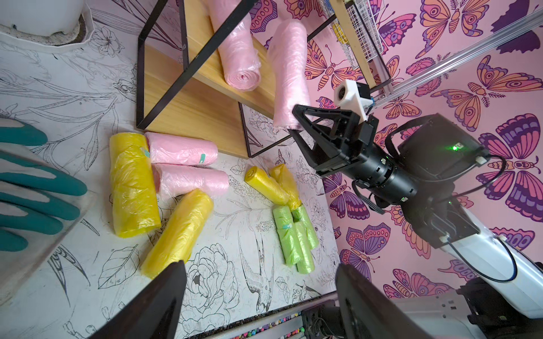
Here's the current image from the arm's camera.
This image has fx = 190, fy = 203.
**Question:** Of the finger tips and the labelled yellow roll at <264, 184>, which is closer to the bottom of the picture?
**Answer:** The finger tips are closer to the bottom edge than the labelled yellow roll at <264, 184>.

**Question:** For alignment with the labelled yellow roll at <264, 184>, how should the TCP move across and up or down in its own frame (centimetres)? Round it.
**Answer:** The in-plane displacement from the gripper axis to the labelled yellow roll at <264, 184> amounts to 1 cm to the right and 18 cm down.

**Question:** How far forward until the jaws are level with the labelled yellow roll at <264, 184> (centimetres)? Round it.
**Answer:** 37 cm or so.

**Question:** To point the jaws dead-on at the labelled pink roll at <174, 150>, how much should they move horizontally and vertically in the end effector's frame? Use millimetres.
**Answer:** The in-plane displacement from the gripper axis to the labelled pink roll at <174, 150> amounts to 155 mm to the left and 40 mm down.

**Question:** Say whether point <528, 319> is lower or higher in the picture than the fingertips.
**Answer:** Point <528, 319> is lower in the picture.

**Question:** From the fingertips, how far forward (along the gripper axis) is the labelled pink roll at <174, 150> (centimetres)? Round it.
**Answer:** About 25 cm.

